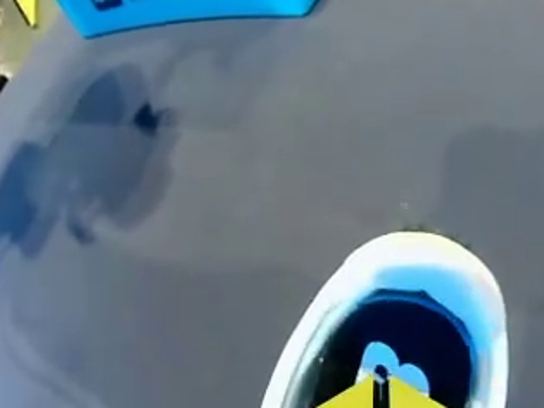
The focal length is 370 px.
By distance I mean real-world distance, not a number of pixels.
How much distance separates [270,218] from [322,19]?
203mm

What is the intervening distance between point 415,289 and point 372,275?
0.047ft

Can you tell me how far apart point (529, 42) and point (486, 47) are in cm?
4.8

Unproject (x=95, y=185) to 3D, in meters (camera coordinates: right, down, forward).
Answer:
(-0.167, -0.021, 0.312)

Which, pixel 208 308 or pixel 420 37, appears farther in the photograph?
pixel 420 37

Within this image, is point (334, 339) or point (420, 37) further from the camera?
point (420, 37)

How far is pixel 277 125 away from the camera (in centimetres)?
27.4

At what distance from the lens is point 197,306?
23.4cm

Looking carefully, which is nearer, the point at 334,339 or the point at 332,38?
the point at 334,339

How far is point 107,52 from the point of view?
1.352 ft

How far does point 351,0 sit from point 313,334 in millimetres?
324

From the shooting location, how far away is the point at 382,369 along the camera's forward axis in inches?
4.46

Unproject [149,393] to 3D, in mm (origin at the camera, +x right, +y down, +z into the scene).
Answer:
(-95, 124, 221)

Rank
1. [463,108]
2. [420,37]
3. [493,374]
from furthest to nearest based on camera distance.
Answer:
[420,37]
[463,108]
[493,374]

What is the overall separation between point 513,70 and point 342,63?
0.472ft

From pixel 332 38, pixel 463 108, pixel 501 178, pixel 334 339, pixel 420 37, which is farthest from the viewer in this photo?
pixel 332 38

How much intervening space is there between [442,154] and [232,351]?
0.190 m

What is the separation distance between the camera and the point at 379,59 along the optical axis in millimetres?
275

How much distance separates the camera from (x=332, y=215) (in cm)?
23.0

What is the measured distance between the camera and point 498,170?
209 mm

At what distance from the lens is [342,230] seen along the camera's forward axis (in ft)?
0.736

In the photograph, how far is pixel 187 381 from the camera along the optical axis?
0.216m

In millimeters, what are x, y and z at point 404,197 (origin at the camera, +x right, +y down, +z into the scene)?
(84, -5, 221)
